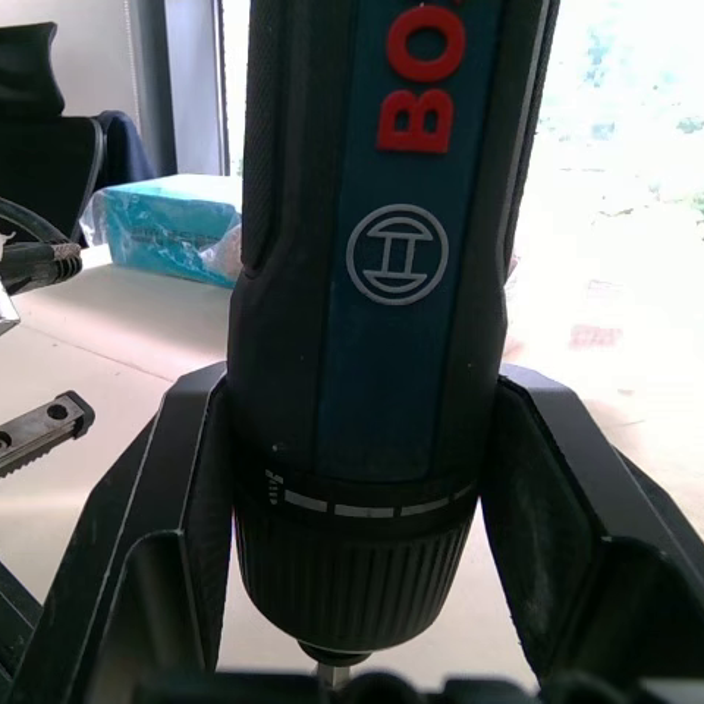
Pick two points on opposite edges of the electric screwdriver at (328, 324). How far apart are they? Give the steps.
True size: about 3.5 cm
Opposite edges: (230, 318), (503, 337)
Apparent size = sqrt((503 - 230)^2 + (337 - 318)^2) = 274 px
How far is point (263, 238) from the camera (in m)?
0.071
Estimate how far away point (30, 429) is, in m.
0.148
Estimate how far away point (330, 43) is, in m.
0.061
